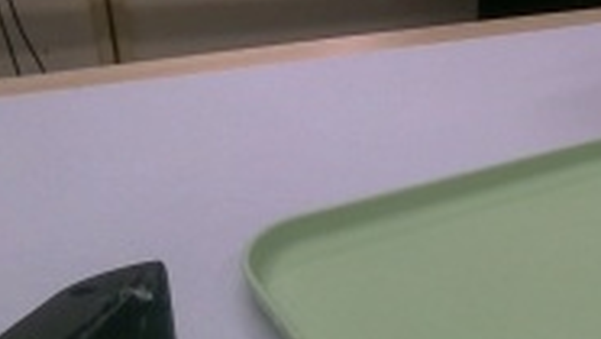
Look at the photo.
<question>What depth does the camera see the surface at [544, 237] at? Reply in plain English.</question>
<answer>I'd say 30.2 cm.</answer>
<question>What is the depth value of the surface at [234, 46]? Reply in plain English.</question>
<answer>Roughly 172.3 cm from the viewpoint.</answer>
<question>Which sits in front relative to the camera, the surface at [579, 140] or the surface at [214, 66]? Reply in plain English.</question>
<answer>The closer one is the surface at [579, 140].</answer>
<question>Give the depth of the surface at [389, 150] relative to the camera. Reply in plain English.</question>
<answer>39.2 cm.</answer>
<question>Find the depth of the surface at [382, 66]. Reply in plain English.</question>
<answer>I'd say 51.4 cm.</answer>
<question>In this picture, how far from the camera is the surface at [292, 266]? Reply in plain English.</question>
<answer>The depth is 29.1 cm.</answer>
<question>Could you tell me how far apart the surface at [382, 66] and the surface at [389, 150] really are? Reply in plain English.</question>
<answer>Approximately 13.8 cm.</answer>
